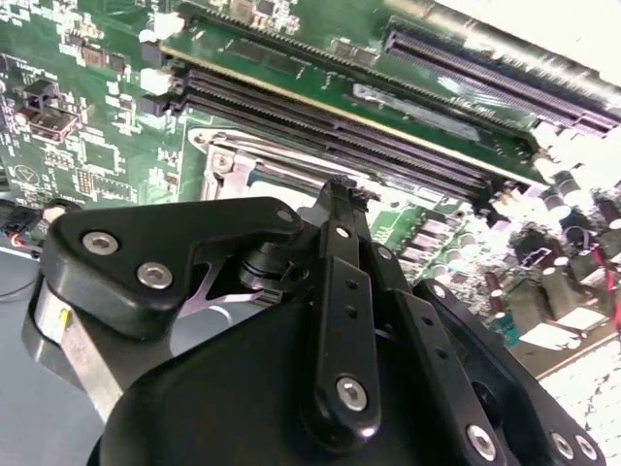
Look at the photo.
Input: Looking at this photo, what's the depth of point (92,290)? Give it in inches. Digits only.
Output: 2.6
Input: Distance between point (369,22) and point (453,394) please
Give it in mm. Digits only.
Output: 117
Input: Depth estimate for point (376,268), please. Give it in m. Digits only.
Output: 0.115
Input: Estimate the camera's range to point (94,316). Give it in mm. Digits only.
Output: 69
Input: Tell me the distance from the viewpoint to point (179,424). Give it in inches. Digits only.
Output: 2.1
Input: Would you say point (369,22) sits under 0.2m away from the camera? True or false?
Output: True.
